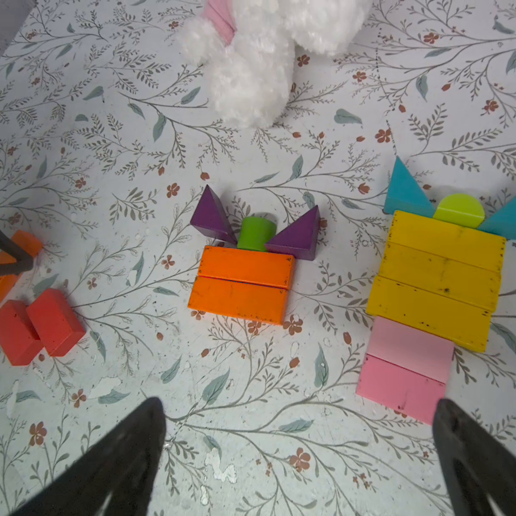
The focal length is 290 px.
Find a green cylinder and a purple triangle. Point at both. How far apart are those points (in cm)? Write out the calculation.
Green cylinder: pixel (258, 230), depth: about 27.6 cm
Purple triangle: pixel (210, 221), depth: about 27.3 cm
Difference in the image plane: about 4.6 cm
Depth difference = 27.6 - 27.3 = 0.3 cm
Straight-line distance = sqrt(difference in the image plane^2 + depth difference^2) = sqrt(4.6^2 + 0.3^2) = 4.6 cm
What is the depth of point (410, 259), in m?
0.24
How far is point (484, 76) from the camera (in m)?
0.30
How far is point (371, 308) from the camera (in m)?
0.24
